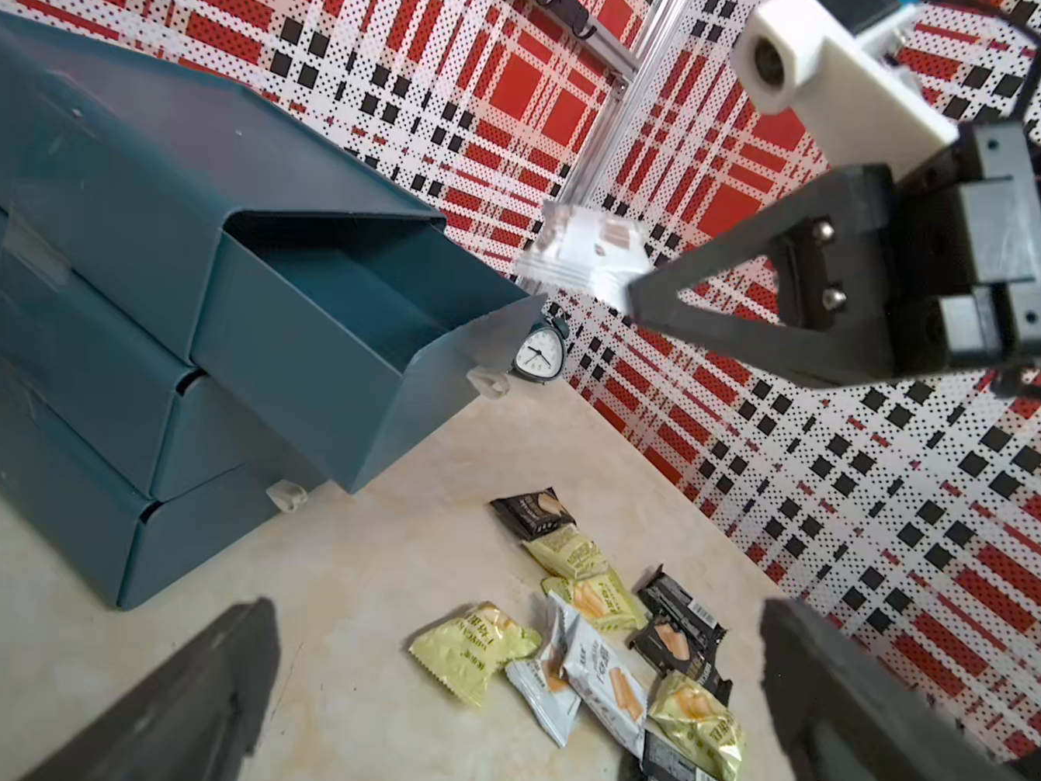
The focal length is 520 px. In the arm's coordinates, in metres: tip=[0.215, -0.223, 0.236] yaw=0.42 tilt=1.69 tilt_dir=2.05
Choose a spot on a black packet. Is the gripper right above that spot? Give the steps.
Black packet: at (534, 514)
Spot straight below the gripper: below the picture
Gap right in the picture ≈ 0.122 m
Gap up in the picture ≈ 0.342 m
Picture right, in the arm's axes = (cos(yaw), sin(yaw)) = (cos(0.42), sin(0.42)) = (0.913, 0.408)
Picture up, in the arm's axes = (-sin(yaw), cos(yaw)) = (-0.408, 0.913)
Move = gap right · picture right + gap up · picture up = 0.122 · (0.913, 0.408) + 0.342 · (-0.408, 0.913) = (-0.028, 0.362) m
Goal = tip + move = (0.215, -0.223) + (-0.028, 0.362) = (0.187, 0.139) m
Length of the move = √((-0.028)² + 0.362²) = 0.363 m
Lined up (within 0.02 m)? 0.363 ≥ 0.02, so no
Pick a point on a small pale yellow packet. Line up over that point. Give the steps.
Small pale yellow packet: at (467, 646)
Spot straight below the gripper: below the picture
Gap right in the picture ≈ 0.067 m
Gap up in the picture ≈ 0.184 m
Picture right, in the arm's axes = (cos(yaw), sin(yaw)) = (cos(0.42), sin(0.42)) = (0.913, 0.408)
Picture up, in the arm's axes = (-sin(yaw), cos(yaw)) = (-0.408, 0.913)
Move = gap right · picture right + gap up · picture up = 0.067 · (0.913, 0.408) + 0.184 · (-0.408, 0.913) = (-0.014, 0.195) m
Goal = tip + move = (0.215, -0.223) + (-0.014, 0.195) = (0.201, -0.028) m
Length of the move = √((-0.014)² + 0.195²) = 0.196 m
Lined up before the move (within 0.02 m)? 0.196 ≥ 0.02, so no
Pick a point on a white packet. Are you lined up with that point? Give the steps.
White packet: at (602, 678)
Spot straight below the gripper: below the picture
Gap right in the picture ≈ 0.164 m
Gap up in the picture ≈ 0.192 m
Picture right, in the arm's axes = (cos(yaw), sin(yaw)) = (cos(0.42), sin(0.42)) = (0.913, 0.408)
Picture up, in the arm's axes = (-sin(yaw), cos(yaw)) = (-0.408, 0.913)
Move = gap right · picture right + gap up · picture up = 0.164 · (0.913, 0.408) + 0.192 · (-0.408, 0.913) = (0.071, 0.242) m
Goal = tip + move = (0.215, -0.223) + (0.071, 0.242) = (0.286, 0.019) m
Length of the move = √(0.071² + 0.242²) = 0.252 m
Lined up (within 0.02 m)? 0.252 ≥ 0.02, so no
